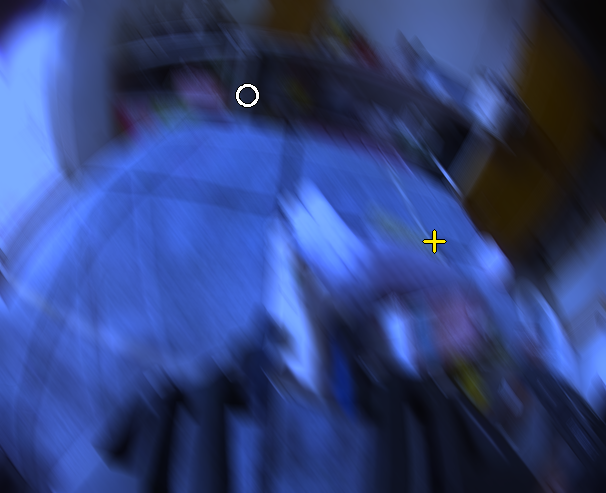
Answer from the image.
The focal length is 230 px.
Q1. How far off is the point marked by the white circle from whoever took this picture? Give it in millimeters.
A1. 751

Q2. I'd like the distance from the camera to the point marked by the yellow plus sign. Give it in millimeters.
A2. 247

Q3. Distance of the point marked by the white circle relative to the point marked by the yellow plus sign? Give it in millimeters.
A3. 897

